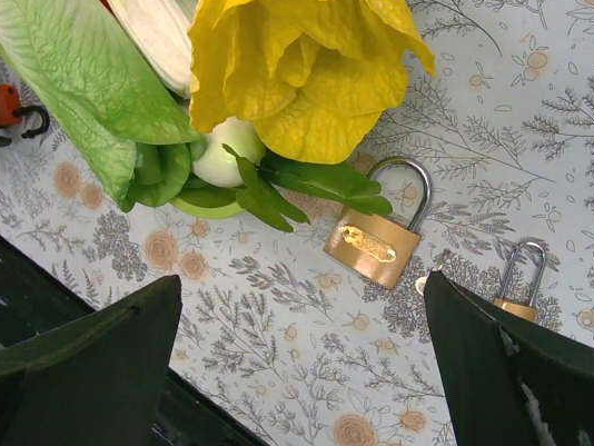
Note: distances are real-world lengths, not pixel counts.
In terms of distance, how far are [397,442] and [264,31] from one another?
0.340m

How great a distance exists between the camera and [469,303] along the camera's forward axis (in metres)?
0.112

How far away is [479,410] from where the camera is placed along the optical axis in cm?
10.2

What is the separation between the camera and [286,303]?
15.81 inches

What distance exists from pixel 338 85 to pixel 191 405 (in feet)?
1.177

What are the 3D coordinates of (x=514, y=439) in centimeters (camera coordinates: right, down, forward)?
(4.3, 4.3, 8.5)

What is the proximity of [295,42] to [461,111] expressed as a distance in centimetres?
16.5

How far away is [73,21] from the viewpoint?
11.77 inches

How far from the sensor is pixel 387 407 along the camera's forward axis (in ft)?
1.223

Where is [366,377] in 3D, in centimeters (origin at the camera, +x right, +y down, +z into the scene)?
(6.1, 13.5, 37.8)

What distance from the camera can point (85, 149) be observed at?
0.296m

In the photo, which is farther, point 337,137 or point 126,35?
point 126,35

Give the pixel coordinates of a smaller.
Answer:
(517, 309)

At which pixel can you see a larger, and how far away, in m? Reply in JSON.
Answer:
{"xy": [370, 244], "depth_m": 0.350}

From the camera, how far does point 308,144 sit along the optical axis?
0.285 metres

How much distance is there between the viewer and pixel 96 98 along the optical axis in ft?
0.926

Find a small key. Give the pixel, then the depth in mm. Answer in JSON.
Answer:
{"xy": [591, 315], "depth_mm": 308}

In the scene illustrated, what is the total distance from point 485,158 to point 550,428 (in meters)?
0.286

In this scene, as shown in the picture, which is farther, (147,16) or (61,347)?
(147,16)

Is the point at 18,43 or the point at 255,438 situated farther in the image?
the point at 255,438
